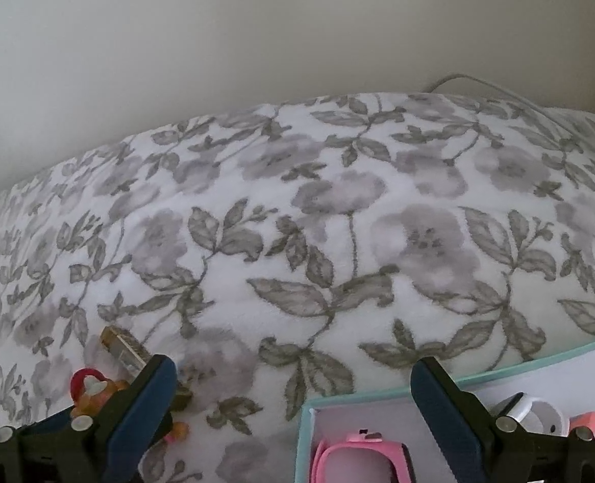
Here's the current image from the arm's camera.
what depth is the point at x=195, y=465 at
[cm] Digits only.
14.1
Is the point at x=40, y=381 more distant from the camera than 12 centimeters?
Yes.
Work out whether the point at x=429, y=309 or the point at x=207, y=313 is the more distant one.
point at x=207, y=313
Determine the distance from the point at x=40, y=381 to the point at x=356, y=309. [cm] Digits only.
27.9
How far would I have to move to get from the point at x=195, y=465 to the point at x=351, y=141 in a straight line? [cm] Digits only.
27.8
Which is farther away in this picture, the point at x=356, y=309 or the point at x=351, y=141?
point at x=351, y=141
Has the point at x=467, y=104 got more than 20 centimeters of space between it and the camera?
Yes.
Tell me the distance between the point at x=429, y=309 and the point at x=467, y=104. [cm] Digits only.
24.7
